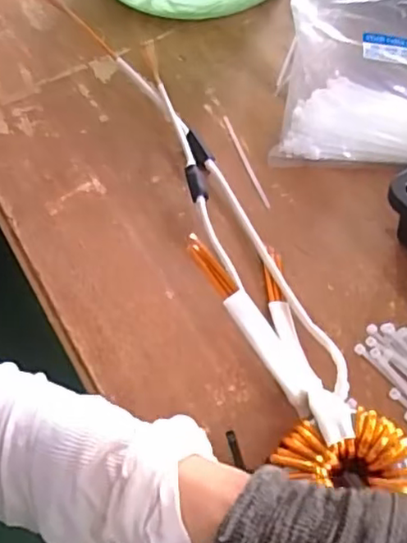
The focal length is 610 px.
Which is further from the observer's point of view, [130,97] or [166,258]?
[130,97]

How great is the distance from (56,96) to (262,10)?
247 mm

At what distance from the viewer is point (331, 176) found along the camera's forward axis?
1.766ft

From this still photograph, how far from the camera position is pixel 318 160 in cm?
54.0

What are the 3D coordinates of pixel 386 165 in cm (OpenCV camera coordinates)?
(16.4, -9.5, 53.8)

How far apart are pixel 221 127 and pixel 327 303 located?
210mm

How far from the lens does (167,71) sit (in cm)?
61.7

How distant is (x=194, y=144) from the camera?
21.25 inches

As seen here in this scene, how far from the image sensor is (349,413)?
374 mm

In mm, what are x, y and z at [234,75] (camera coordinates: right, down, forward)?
(32, -203, 615)

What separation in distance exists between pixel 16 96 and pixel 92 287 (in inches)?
9.65

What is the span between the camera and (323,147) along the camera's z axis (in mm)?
534

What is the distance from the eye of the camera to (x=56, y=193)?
0.533 metres

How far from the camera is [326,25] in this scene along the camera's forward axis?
22.05 inches

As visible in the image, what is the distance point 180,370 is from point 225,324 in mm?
48

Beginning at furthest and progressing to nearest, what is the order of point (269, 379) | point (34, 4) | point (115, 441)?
1. point (34, 4)
2. point (269, 379)
3. point (115, 441)

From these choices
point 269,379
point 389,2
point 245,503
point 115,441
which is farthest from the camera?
point 389,2

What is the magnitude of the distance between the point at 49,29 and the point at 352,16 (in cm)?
31.9

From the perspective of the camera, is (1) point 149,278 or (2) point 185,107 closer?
(1) point 149,278

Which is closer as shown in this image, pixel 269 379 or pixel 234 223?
pixel 269 379

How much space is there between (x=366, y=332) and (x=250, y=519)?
0.239 m

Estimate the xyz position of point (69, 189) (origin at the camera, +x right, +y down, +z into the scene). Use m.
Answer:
(-0.117, -0.073, 0.534)

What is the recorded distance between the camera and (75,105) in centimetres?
60.2
